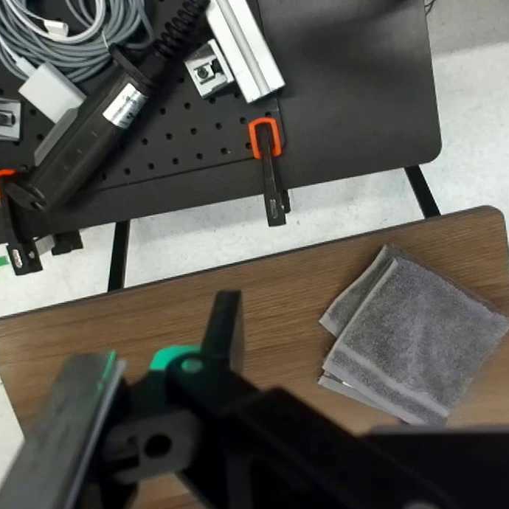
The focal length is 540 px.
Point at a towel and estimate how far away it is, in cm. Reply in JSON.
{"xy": [418, 337], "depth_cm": 64.2}
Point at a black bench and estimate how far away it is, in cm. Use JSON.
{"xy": [358, 78], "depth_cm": 59.4}
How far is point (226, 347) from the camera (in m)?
0.124
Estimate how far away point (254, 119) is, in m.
0.603
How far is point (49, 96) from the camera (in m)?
0.584
